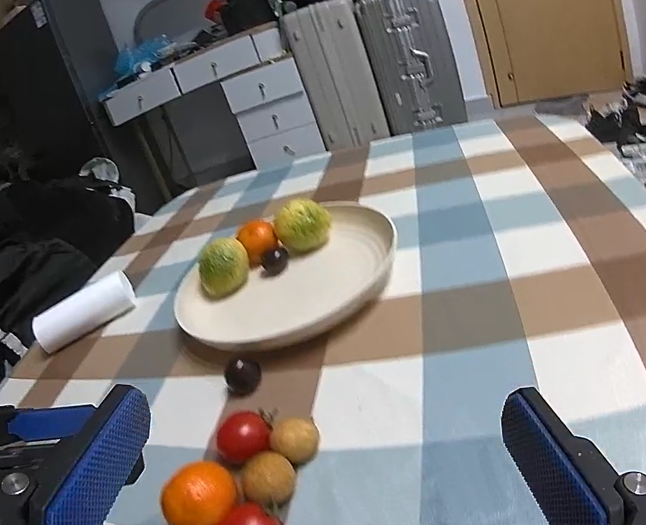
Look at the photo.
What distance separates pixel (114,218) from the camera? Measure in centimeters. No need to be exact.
Seen from the camera, pixel (114,218) lies at a depth of 101 centimeters.
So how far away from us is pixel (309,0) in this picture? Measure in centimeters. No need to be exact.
The camera sees pixel (309,0) at a depth of 196 centimeters.
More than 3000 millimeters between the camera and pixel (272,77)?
nope
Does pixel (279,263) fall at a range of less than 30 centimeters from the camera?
nope
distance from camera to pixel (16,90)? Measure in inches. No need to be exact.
Pixel (16,90) lies at roughly 88 inches from the camera.
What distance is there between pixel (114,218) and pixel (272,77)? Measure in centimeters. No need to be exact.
Going straight from pixel (114,218) to pixel (272,77) covers 145 centimeters.
